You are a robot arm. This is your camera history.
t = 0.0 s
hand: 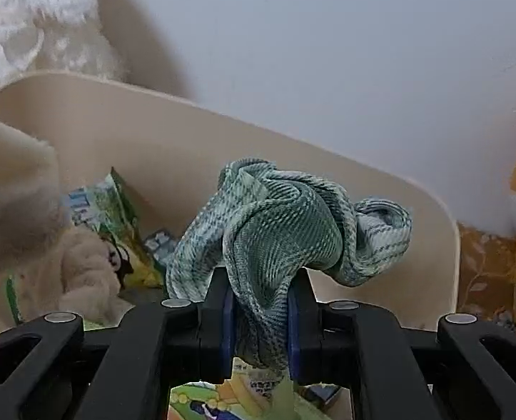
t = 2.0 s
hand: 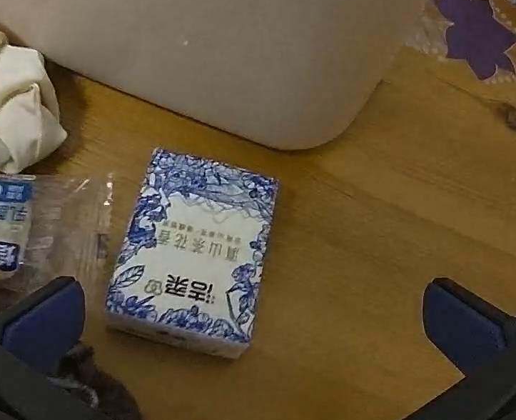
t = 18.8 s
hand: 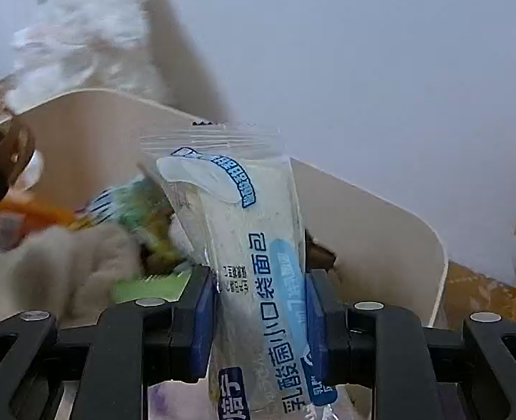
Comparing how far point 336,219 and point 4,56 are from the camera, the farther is point 4,56.
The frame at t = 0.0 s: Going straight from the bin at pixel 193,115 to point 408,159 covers 18 cm.
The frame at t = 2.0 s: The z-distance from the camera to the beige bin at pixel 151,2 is 15 cm.
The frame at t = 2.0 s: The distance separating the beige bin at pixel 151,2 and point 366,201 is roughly 12 cm.
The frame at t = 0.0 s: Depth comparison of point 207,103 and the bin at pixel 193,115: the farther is point 207,103.
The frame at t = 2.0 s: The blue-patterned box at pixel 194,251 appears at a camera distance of 17 cm.
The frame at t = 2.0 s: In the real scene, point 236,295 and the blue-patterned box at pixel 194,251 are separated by 2 cm, point to point.
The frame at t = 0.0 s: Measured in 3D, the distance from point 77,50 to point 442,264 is 30 cm.
